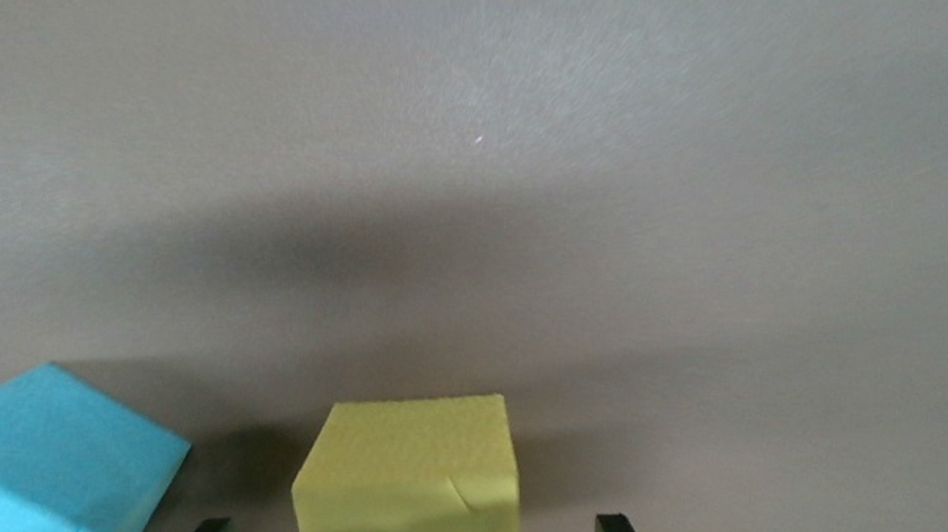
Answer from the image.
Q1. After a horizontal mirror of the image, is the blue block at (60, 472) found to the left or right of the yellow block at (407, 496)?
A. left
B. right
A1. B

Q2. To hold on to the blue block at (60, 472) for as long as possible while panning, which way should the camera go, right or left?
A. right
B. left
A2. B

